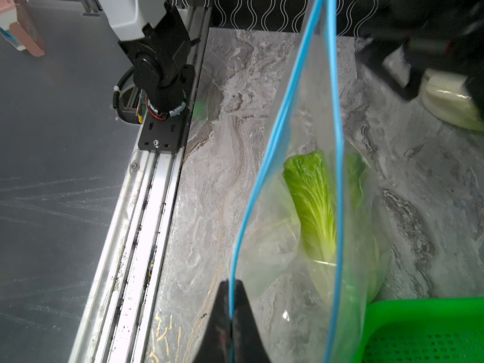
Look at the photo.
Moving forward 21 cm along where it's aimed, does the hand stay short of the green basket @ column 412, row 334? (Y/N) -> N
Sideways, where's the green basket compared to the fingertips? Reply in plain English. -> Best guess: 23 cm right.
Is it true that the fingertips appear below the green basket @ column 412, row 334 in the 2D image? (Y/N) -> N.
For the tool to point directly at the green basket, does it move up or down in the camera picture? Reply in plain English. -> Move down in the image.
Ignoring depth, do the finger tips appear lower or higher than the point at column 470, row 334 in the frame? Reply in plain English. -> In the frame, the finger tips appear higher than the point at column 470, row 334.
